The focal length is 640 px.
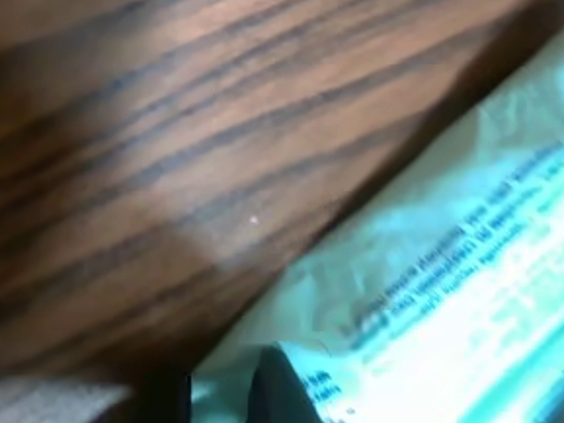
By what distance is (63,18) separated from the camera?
0.070 meters

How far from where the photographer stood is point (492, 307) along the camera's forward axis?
97 mm

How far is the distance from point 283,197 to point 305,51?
0.022 meters

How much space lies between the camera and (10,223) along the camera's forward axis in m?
0.078

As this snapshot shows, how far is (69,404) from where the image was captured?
0.313 feet

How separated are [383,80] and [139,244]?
4.3 cm

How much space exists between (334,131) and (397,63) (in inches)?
0.55

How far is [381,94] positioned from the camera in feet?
0.319

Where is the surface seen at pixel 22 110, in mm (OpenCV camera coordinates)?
(-31, -12, 73)

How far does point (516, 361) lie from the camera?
102 millimetres

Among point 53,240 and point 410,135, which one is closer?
point 53,240

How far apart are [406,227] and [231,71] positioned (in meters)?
0.035

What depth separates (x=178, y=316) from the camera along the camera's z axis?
0.320ft

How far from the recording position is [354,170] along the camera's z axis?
0.332 feet

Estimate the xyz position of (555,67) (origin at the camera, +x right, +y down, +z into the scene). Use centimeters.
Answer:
(3.8, -2.1, 9.3)

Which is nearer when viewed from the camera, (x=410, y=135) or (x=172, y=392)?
(x=172, y=392)

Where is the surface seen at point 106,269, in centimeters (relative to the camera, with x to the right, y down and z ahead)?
(-2.5, 0.8, 8.8)

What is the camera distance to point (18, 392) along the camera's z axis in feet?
0.296

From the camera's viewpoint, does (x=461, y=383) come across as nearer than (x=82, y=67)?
No

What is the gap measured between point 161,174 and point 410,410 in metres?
0.052

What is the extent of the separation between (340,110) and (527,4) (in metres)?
0.036
